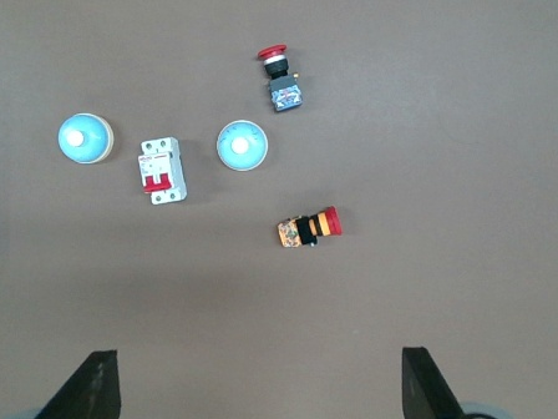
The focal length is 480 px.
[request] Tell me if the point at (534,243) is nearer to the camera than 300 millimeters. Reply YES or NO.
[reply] NO
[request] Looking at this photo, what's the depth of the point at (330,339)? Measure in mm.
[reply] about 654 millimeters
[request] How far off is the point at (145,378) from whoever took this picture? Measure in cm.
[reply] about 66.5 centimeters
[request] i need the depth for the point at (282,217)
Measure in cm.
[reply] about 63.3 centimeters
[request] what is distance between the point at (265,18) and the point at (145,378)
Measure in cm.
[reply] about 50.1 centimeters
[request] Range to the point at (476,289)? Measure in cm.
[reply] about 64.2 centimeters
